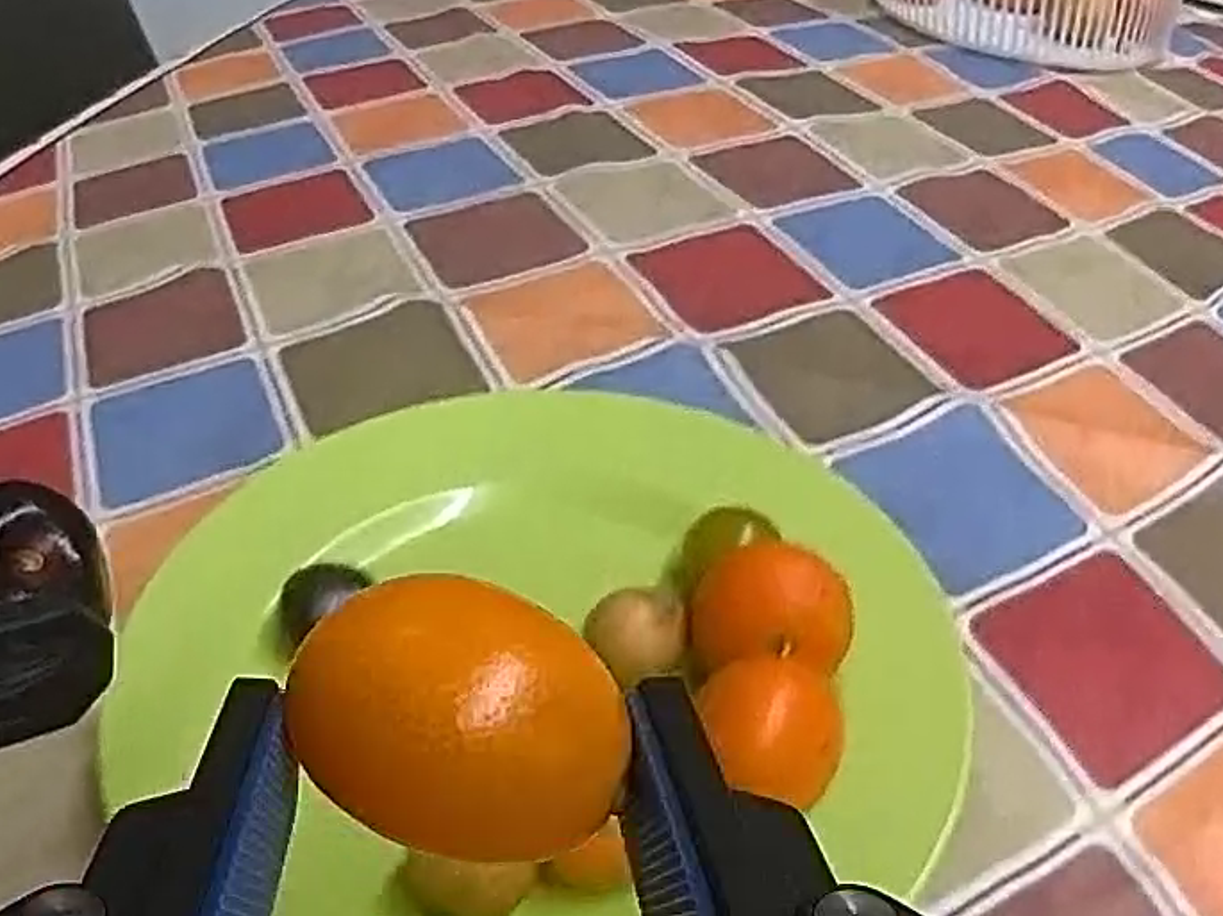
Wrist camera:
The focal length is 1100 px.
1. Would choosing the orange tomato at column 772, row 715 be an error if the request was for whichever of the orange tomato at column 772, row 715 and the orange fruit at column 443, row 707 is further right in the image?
No.
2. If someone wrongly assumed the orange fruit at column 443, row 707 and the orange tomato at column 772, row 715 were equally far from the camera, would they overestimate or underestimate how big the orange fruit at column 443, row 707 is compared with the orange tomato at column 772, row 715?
Overestimate.
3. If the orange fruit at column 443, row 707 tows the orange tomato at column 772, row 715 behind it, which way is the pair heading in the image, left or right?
Left.
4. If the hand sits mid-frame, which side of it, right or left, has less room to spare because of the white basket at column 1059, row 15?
Right.
